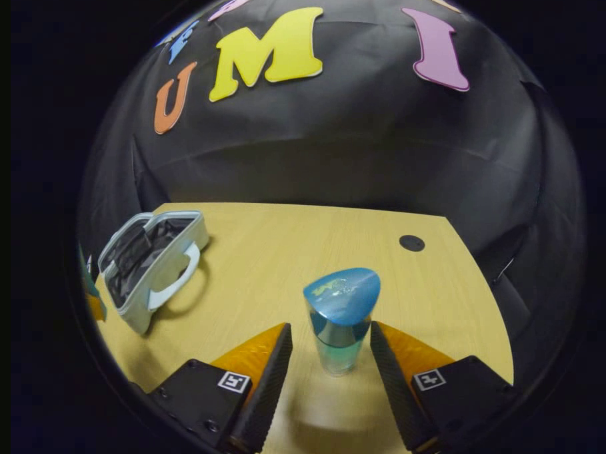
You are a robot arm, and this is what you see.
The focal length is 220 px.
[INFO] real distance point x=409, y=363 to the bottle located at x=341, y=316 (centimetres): 5.0
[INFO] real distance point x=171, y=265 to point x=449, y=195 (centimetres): 64.0
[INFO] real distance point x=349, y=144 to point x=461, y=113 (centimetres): 30.1
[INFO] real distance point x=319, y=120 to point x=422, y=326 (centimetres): 49.2
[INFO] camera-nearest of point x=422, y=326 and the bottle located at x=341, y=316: bottle located at x=341, y=316
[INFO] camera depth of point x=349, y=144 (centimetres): 44.3
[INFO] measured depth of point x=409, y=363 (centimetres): 7.4
